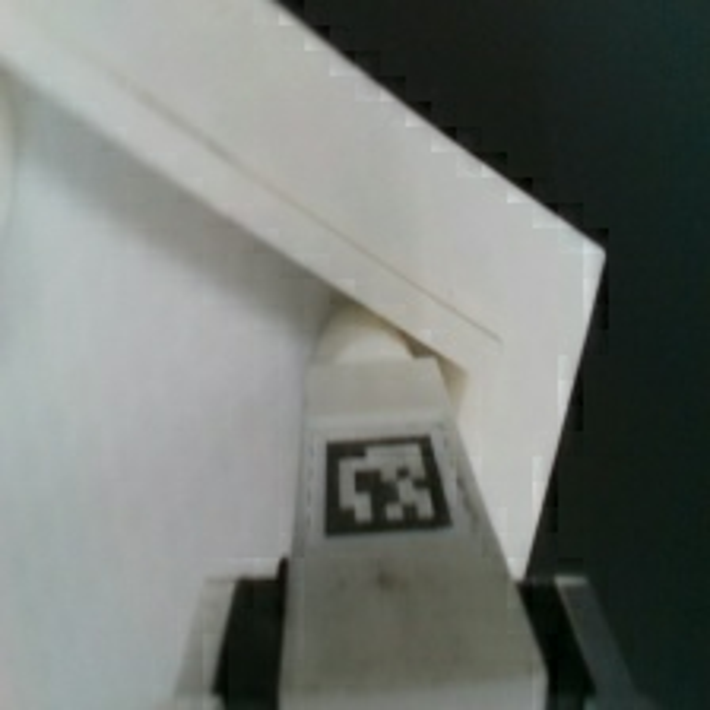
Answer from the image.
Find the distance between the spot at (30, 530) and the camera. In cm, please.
14.7 cm.
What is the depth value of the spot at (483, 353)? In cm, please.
12.4 cm.
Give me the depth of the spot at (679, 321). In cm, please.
15.9 cm.
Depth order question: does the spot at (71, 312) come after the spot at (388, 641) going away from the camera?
Yes.
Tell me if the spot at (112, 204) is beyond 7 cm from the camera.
Yes.
